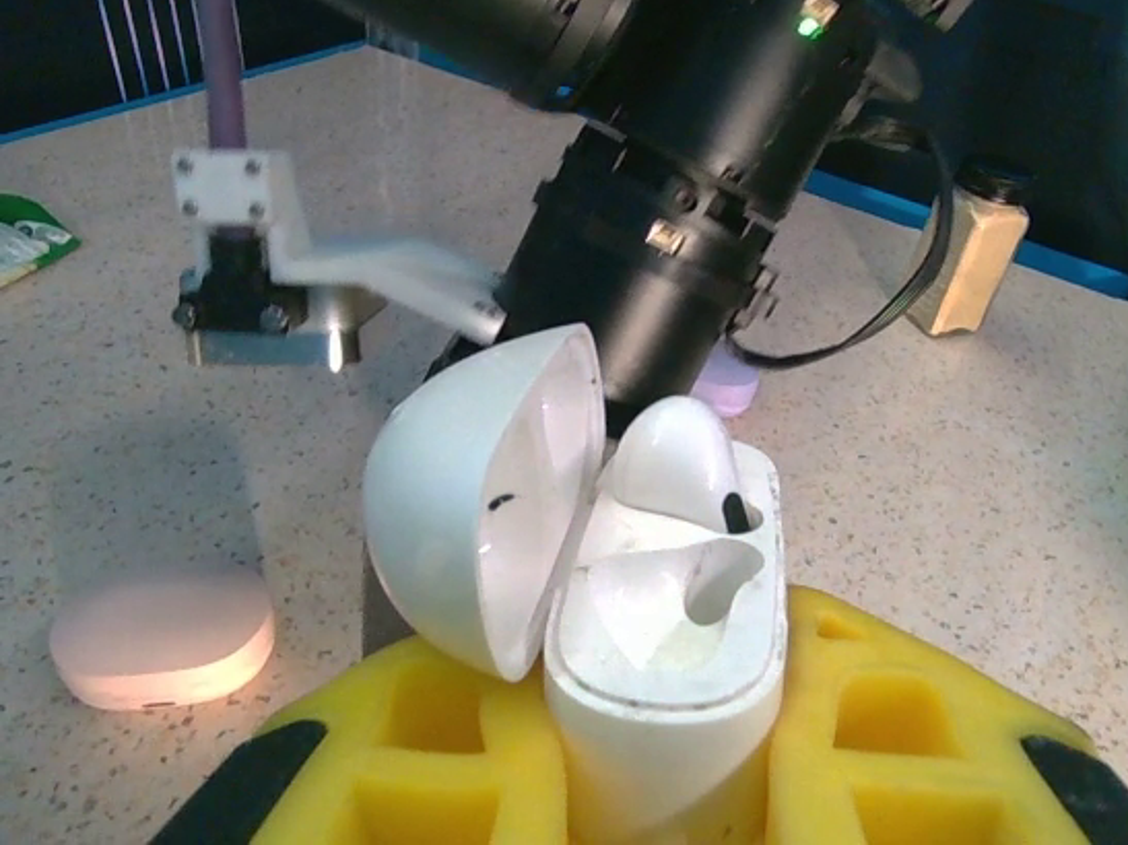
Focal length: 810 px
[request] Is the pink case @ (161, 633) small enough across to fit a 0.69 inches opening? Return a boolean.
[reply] False
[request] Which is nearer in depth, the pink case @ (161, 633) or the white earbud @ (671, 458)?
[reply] The white earbud
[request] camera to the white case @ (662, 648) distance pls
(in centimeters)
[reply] 6.7 centimeters
